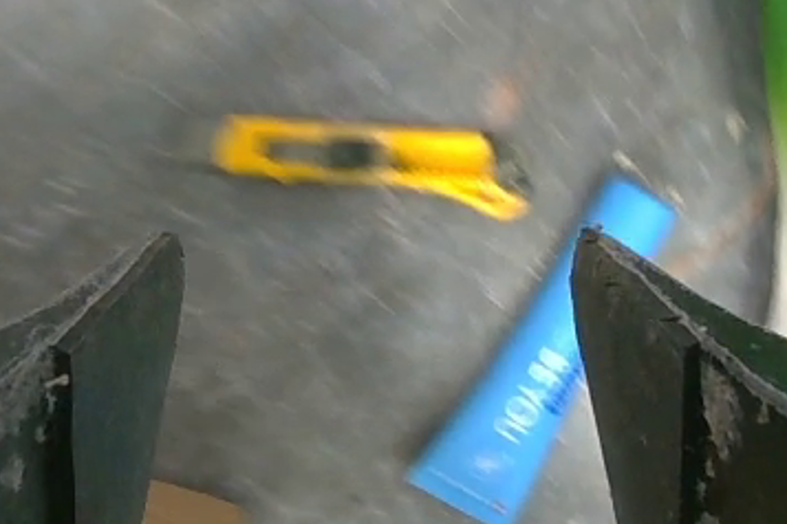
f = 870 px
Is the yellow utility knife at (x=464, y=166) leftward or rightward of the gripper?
Right
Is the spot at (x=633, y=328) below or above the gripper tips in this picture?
Below
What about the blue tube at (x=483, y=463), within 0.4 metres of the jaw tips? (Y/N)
Y
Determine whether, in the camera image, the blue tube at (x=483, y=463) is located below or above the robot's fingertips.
Below
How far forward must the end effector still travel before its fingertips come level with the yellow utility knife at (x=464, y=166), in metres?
About 0.137 metres
